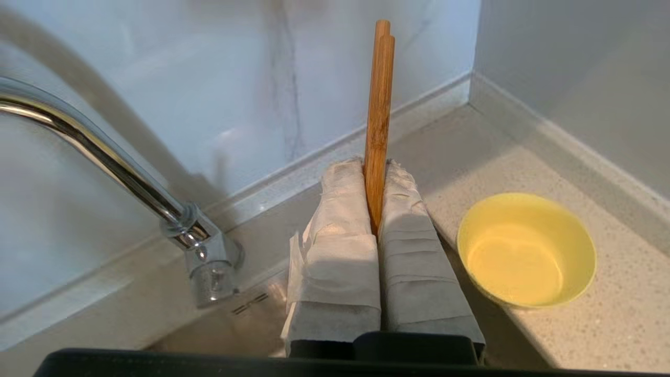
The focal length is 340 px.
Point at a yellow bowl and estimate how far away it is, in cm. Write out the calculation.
Pixel: (525, 251)
Endpoints: (526, 193), (526, 308)
Size in pixels = 308 - 193 = 115 px
Real size ≈ 11.6 cm
Depth = focal length · real size / size in pixels = 340 · 11.6 / 115 = 34.3 cm
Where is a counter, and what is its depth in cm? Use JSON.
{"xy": [602, 324], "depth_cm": 31.5}
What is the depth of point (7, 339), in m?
0.424
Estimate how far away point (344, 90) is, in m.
0.412
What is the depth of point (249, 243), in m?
0.452
